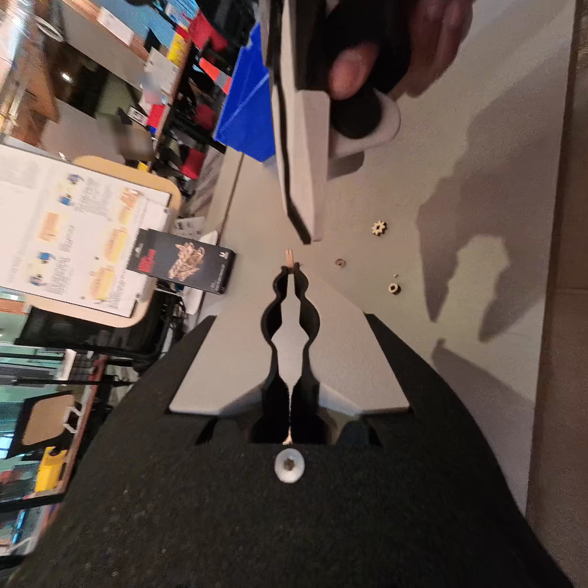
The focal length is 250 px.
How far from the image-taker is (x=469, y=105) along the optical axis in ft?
0.691

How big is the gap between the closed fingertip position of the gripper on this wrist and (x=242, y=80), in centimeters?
55.9

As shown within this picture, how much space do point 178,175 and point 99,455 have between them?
5.424 meters

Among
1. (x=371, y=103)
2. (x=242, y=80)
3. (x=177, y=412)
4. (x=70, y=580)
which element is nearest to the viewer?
(x=70, y=580)

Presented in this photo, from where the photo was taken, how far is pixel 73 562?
39 mm

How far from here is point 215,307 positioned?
528 mm

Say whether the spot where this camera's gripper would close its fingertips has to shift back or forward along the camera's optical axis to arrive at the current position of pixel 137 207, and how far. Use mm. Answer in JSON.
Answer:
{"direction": "forward", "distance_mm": 386}

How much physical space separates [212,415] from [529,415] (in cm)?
17.2

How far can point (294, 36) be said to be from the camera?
0.315 feet

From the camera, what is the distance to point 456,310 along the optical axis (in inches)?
7.01

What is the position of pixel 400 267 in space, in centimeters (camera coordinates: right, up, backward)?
(9.5, 2.4, -22.1)

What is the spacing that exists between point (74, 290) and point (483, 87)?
70.3 cm

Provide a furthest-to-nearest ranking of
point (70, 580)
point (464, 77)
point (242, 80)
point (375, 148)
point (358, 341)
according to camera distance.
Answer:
point (242, 80) > point (375, 148) > point (464, 77) > point (358, 341) > point (70, 580)

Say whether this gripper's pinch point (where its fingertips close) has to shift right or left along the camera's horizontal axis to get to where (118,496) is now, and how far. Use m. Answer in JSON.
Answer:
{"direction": "left", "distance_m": 0.033}

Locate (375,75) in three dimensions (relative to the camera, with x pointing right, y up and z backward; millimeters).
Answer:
(40, 106, -119)

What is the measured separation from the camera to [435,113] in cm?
23.4

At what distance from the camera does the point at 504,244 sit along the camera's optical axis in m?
0.166

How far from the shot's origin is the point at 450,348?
0.573 ft

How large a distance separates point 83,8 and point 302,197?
6777mm

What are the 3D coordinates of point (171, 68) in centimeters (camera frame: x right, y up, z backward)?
(-111.4, 204.3, -223.5)

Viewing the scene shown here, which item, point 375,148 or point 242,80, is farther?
point 242,80

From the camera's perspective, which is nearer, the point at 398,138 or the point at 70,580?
the point at 70,580

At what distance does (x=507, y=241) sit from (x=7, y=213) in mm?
816

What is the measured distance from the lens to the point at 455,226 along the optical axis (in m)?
0.194

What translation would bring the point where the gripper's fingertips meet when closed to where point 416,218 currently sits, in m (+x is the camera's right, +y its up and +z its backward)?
(0.109, 0.053, -0.068)

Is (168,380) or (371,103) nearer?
(168,380)

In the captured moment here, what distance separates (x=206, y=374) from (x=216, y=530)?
0.038 m
